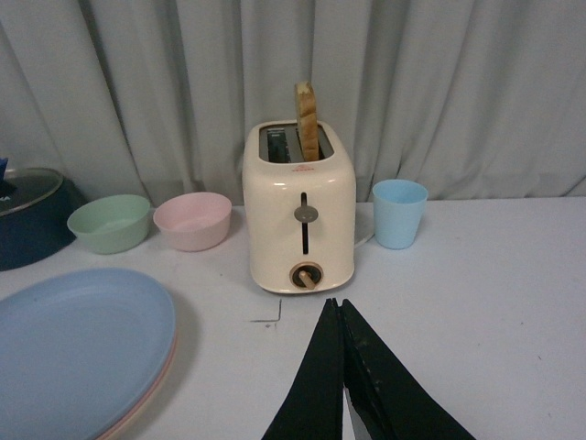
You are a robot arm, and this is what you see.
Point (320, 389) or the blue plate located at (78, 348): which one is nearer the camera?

Point (320, 389).

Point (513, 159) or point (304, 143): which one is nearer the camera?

Point (304, 143).

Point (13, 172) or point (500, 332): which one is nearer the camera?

Point (500, 332).

